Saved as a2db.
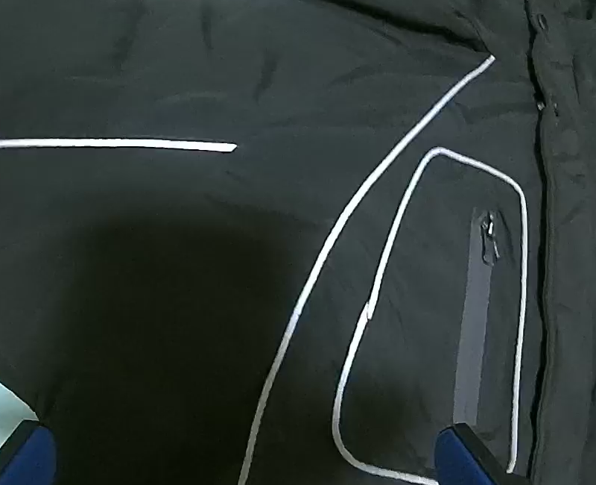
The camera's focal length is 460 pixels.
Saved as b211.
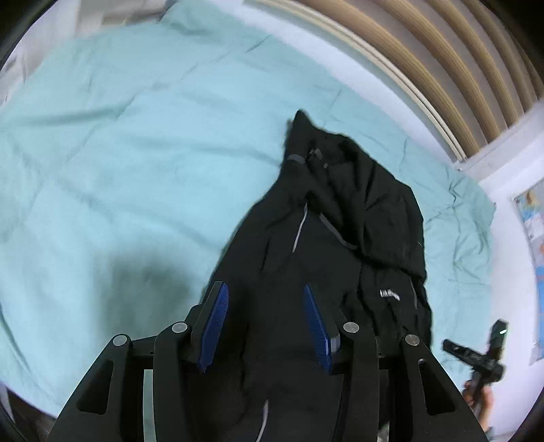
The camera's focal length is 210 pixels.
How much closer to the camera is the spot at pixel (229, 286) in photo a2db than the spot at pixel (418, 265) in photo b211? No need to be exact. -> 9 inches
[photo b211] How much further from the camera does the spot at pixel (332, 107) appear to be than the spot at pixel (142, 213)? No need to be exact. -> 16 inches
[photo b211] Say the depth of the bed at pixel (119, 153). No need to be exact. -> 10 inches
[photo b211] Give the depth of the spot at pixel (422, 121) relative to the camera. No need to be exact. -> 30 inches
